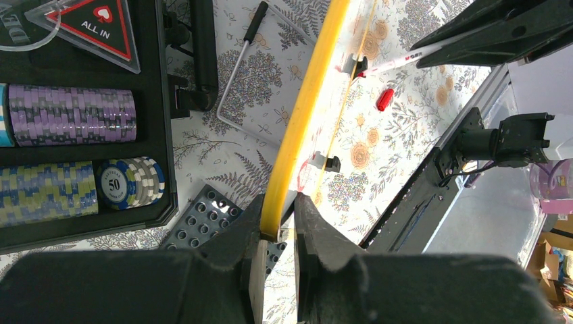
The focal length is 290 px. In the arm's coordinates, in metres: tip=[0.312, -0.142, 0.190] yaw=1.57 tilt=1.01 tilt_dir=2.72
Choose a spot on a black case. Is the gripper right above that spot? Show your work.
Black case: pixel (58, 65)
Going straight down, the gripper lands at: (189, 184)
Error right in the picture ≈ -0.105 m
Error up in the picture ≈ 0.088 m
Picture right, in the arm's axes = (cos(yaw), sin(yaw)) = (cos(1.57), sin(1.57)) = (0.001, 1.000)
Picture up, in the arm's axes = (-sin(yaw), cos(yaw)) = (-1.000, 0.001)
Move = error right · picture right + error up · picture up = -0.105 · (0.001, 1.000) + 0.088 · (-1.000, 0.001) = (-0.088, -0.105) m
New position = tip + move = (0.312, -0.142) + (-0.088, -0.105) = (0.224, -0.247) m
Length of the move = √((-0.088)² + (-0.105)²) = 0.137 m
Lined up (within 0.02 m)? 0.137 ≥ 0.02, so no
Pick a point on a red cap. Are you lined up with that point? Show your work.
Red cap: pixel (386, 96)
Going straight down, the gripper lands at: (189, 184)
Error right in the picture ≈ 0.305 m
Error up in the picture ≈ 0.133 m
Picture right, in the arm's axes = (cos(yaw), sin(yaw)) = (cos(1.57), sin(1.57)) = (0.001, 1.000)
Picture up, in the arm's axes = (-sin(yaw), cos(yaw)) = (-1.000, 0.001)
Move = error right · picture right + error up · picture up = 0.305 · (0.001, 1.000) + 0.133 · (-1.000, 0.001) = (-0.133, 0.305) m
New position = tip + move = (0.312, -0.142) + (-0.133, 0.305) = (0.179, 0.163) m
Length of the move = √((-0.133)² + 0.305²) = 0.333 m
Lined up (within 0.02 m)? 0.333 ≥ 0.02, so no
